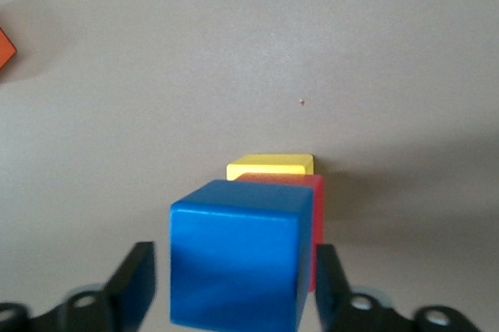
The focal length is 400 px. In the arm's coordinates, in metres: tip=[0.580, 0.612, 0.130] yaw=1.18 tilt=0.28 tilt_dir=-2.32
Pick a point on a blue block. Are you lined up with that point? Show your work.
Blue block: at (239, 257)
Where the gripper would land: (238, 263)
Offset right in the picture ~ 0.008 m
Offset up in the picture ~ 0.011 m
Picture right, in the arm's axes = (cos(yaw), sin(yaw)) = (cos(1.18), sin(1.18)) = (0.381, 0.925)
Picture up, in the arm's axes = (-sin(yaw), cos(yaw)) = (-0.925, 0.381)
Move = offset right * picture right + offset up * picture up = 0.008 * (0.381, 0.925) + 0.011 * (-0.925, 0.381) = (-0.007, 0.012) m
Goal = tip + move = (0.580, 0.612) + (-0.007, 0.012) = (0.573, 0.624) m
Length of the move = sqrt((-0.007)**2 + 0.012**2) = 0.014 m
Lined up (within 0.02 m)? 0.014 < 0.02, so yes
